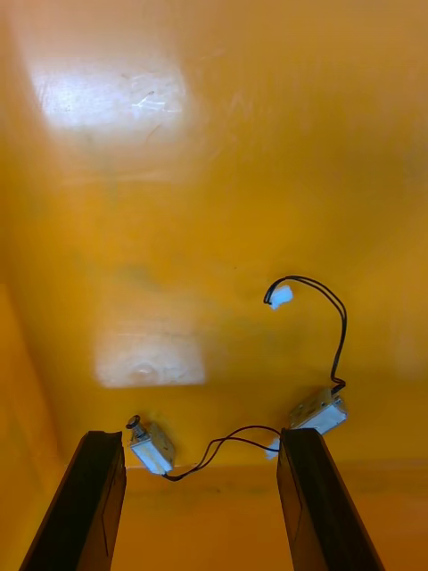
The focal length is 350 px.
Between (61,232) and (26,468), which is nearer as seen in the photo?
(61,232)

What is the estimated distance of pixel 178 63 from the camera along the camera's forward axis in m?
0.103

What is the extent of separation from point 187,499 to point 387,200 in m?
0.149

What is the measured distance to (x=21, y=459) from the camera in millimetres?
143

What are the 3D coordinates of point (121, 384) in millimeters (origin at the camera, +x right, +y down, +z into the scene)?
(-36, 46, 151)

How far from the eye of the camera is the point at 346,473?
15.9 centimetres

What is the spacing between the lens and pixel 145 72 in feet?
0.343

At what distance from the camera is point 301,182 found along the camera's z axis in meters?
0.115

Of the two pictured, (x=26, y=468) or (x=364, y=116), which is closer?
(x=364, y=116)

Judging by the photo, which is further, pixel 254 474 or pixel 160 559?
pixel 254 474

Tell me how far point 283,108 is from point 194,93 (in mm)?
28

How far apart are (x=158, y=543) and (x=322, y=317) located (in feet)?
0.372

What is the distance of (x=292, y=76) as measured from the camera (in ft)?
0.338

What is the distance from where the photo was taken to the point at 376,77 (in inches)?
4.01

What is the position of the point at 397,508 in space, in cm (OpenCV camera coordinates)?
(8.0, 9.7, 14.5)

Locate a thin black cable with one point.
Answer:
[343, 330]

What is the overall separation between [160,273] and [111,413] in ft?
0.240

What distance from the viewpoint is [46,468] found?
0.156 meters
